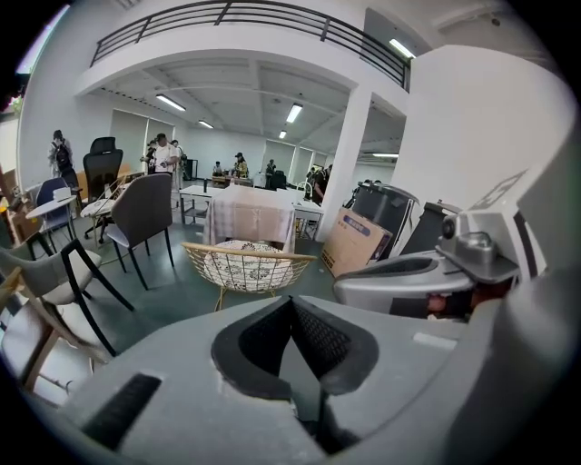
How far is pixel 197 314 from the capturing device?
712mm

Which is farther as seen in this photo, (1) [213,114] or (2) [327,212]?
(1) [213,114]

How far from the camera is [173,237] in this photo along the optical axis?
1.338m

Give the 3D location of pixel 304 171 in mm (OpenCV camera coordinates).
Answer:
(609, -2597, 5785)

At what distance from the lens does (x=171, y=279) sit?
2.831 feet

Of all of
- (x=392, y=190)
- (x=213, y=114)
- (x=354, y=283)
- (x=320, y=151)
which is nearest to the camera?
(x=354, y=283)

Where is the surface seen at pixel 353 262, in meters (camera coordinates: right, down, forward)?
(0.590, 0.305, 1.204)

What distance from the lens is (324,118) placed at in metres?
3.028

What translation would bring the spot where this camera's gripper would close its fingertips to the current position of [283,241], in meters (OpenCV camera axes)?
(-0.065, 0.038, 0.973)

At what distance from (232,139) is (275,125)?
202.6cm

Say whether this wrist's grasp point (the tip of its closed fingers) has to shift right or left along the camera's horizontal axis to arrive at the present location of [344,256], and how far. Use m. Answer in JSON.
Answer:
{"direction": "right", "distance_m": 0.538}

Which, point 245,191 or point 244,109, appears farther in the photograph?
point 244,109

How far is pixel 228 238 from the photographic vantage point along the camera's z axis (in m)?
1.103

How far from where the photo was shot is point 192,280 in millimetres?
938

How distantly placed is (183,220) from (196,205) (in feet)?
1.383

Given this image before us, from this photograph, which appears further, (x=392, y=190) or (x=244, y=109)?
(x=244, y=109)

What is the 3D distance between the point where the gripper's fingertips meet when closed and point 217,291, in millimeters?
1084

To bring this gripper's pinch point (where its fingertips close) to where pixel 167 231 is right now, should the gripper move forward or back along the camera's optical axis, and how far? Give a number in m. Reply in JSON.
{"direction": "forward", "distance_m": 0.751}

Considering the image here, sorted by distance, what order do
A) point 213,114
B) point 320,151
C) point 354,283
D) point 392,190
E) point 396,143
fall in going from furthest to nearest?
1. point 320,151
2. point 213,114
3. point 396,143
4. point 392,190
5. point 354,283

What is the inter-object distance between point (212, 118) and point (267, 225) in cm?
544.4

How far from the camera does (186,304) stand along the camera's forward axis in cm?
74.0

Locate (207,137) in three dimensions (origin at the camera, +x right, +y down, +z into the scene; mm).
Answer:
(-3564, -3944, 4676)

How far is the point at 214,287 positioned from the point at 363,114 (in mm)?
2513

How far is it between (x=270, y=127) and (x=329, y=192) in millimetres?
4475

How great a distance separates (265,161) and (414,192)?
5543 mm

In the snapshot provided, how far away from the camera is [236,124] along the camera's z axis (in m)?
4.433

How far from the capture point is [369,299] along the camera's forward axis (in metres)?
0.080
